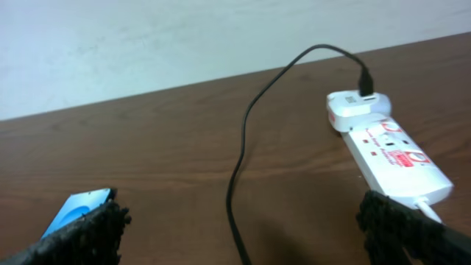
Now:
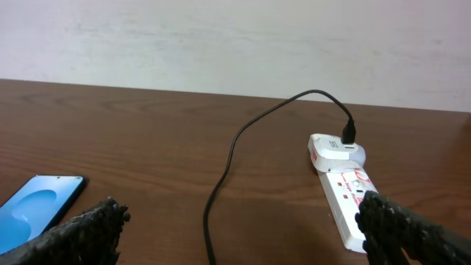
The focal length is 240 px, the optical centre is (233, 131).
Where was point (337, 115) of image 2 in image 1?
[352, 68]
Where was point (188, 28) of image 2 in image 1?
[179, 19]
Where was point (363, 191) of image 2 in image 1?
[394, 144]
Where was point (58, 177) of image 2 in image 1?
[89, 193]
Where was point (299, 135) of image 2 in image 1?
[316, 98]
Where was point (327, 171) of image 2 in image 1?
[349, 130]
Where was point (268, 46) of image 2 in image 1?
[264, 14]
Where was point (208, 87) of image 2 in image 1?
[214, 74]
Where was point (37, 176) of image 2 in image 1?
[71, 195]
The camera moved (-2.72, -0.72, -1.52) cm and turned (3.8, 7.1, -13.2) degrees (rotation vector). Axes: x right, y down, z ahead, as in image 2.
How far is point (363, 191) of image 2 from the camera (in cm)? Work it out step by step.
Match in image 1: (394, 144)
Lens distortion: small
Corrected for the turn = (394, 144) rotated by (-3.8, -7.1, 13.2) degrees = (347, 190)
Shift in x = 347 - 363 = -16 px
Pixels from centre = 347 - 233 = 114 px
Depth = (focal length · move right - pixels from centre · move ahead) / shift = (240 · (-2.72) - 114 · (-1.52)) / (-16) = (-652.8 - (-173.28)) / (-16) = -479.52 / (-16) = 30.0 cm
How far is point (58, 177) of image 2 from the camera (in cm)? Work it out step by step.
Match in image 1: (89, 193)
Lens distortion: small
Corrected for the turn = (89, 193) rotated by (-3.8, -7.1, 13.2) degrees = (29, 175)
Shift in x = 29 - 58 = -29 px
Pixels from centre = 29 - 233 = -204 px
Depth = (focal length · move right - pixels from centre · move ahead) / shift = (240 · (-2.72) - (-204) · (-1.52)) / (-29) = (-652.8 - 310.08) / (-29) = -962.88 / (-29) = 33.2 cm
